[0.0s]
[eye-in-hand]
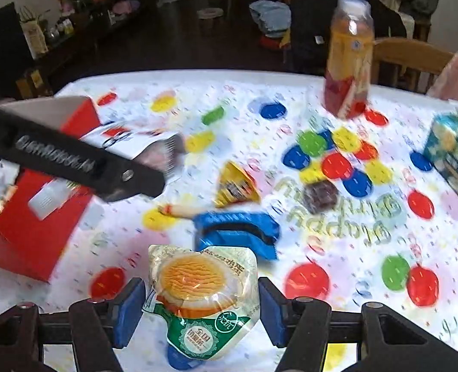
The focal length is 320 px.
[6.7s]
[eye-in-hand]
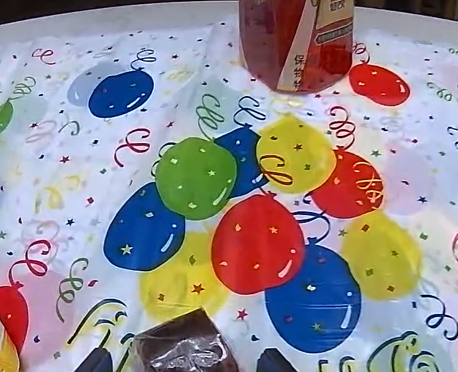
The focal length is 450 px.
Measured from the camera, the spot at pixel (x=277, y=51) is twenty-six centimetres away.
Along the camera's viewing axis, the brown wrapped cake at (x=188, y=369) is fourteen centimetres out.
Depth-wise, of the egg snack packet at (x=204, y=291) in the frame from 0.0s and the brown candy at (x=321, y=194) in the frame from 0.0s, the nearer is the egg snack packet.
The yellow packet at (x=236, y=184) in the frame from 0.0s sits thirty-five centimetres from the camera.
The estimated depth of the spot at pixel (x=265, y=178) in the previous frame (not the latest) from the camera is thirty-nine centimetres.
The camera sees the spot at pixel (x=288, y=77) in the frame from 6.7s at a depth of twenty-seven centimetres.
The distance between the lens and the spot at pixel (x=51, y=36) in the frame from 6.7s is thirty-seven centimetres.
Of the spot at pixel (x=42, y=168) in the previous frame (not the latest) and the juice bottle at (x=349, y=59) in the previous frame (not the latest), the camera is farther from the juice bottle at (x=349, y=59) in the previous frame (not the latest).
